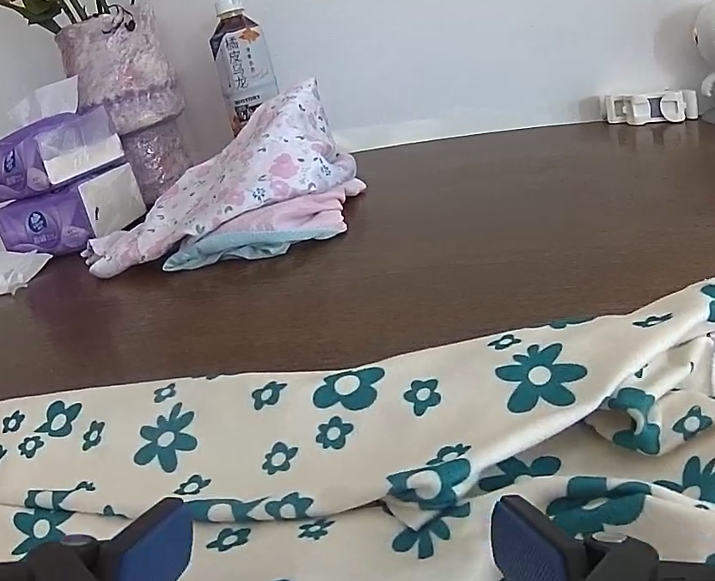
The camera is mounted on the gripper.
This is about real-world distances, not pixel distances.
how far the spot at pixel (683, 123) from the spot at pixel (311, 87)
14.9 inches

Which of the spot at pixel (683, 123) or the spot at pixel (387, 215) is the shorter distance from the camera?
the spot at pixel (387, 215)

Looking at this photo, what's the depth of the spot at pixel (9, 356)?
16.3 inches

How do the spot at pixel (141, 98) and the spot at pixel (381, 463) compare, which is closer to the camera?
the spot at pixel (381, 463)

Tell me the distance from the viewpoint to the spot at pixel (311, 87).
23.4 inches

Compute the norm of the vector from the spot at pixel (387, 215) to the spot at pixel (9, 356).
11.8 inches

